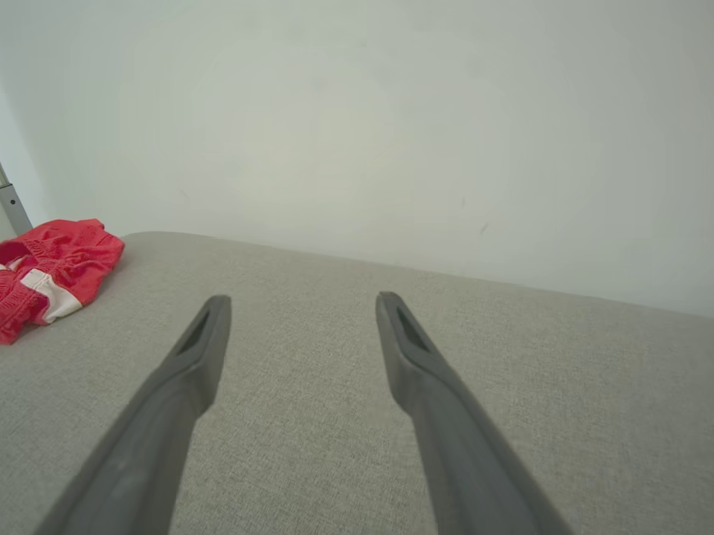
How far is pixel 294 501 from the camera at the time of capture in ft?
0.618

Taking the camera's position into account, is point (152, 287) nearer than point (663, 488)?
No

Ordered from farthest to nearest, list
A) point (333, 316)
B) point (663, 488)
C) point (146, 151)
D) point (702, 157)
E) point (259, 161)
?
point (146, 151) → point (259, 161) → point (702, 157) → point (333, 316) → point (663, 488)

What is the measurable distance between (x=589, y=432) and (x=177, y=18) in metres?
0.771

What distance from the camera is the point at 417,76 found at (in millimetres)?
505

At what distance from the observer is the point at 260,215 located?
2.269 feet

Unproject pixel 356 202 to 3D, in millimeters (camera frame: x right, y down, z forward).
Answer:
(-1, -107, 608)

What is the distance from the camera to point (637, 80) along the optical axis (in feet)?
1.410

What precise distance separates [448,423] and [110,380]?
298mm

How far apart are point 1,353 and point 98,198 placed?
69.0cm

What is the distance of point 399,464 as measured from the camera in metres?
0.208

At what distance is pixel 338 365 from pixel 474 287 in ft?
0.621

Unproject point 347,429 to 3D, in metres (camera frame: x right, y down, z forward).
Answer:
(-0.006, 0.105, 0.227)

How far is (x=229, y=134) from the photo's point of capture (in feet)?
2.112

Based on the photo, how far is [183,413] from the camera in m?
0.069

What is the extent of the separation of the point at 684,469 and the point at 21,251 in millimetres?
663

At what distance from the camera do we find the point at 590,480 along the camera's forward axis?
0.200 meters

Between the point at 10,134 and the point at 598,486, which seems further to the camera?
the point at 10,134

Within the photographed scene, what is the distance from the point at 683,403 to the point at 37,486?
430 millimetres

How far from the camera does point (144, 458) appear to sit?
0.182 feet

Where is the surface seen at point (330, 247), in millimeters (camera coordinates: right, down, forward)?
(-48, -37, 661)

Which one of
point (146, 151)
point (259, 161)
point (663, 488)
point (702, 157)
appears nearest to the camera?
point (663, 488)

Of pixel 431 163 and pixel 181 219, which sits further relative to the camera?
pixel 181 219
